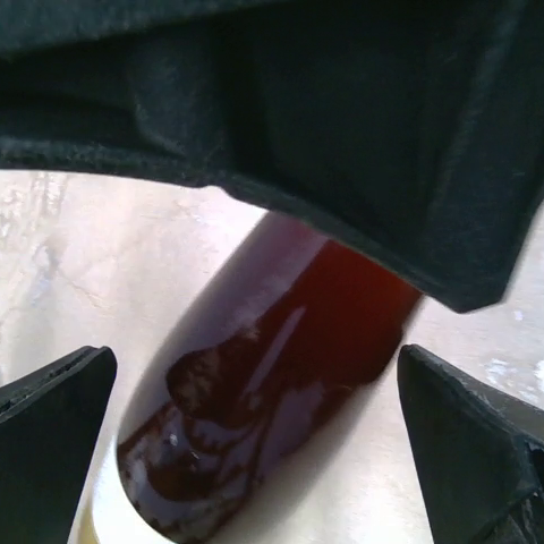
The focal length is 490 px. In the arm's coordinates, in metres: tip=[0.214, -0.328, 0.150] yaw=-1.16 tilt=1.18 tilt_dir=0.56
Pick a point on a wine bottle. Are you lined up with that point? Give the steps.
Wine bottle: at (282, 340)
Spot straight below the gripper: (344, 395)
Error right in the image ≈ 0.019 m (measured parallel to the ground, though from here the point appears left of the landing spot)
Error up in the image ≈ -0.001 m
Image right, in the arm's axes = (cos(yaw), sin(yaw)) = (cos(-1.16), sin(-1.16)) = (0.399, -0.917)
Image up, in the arm's axes = (-sin(yaw), cos(yaw)) = (0.917, 0.399)
Move = error right * image right + error up * image up = 0.019 * (0.399, -0.917) + (-0.001) * (0.917, 0.399) = (0.007, -0.018) m
Goal = tip + move = (0.214, -0.328) + (0.007, -0.018) = (0.221, -0.346) m
Distance to move = sqrt(0.007^2 + (-0.018)^2) = 0.019 m
Lined up (within 0.02 m)? 0.019 < 0.02, so yes
